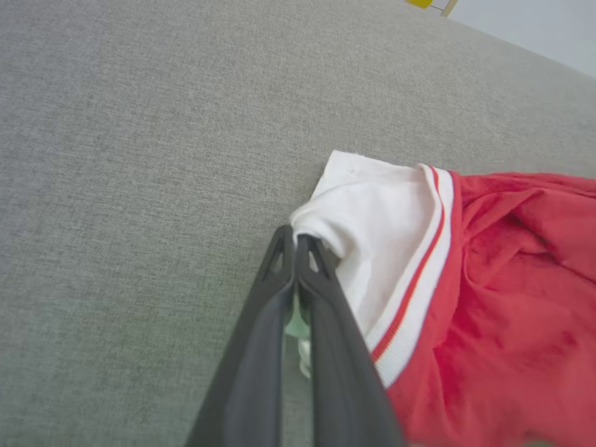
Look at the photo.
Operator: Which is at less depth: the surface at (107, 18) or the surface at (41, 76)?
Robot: the surface at (41, 76)
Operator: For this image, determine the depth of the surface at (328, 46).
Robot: 227 millimetres
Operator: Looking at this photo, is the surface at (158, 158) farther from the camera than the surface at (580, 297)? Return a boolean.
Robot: false
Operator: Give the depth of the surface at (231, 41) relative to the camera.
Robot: 201 millimetres
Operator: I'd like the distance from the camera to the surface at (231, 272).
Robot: 140 millimetres
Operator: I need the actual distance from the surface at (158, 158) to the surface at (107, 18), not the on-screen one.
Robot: 118 millimetres
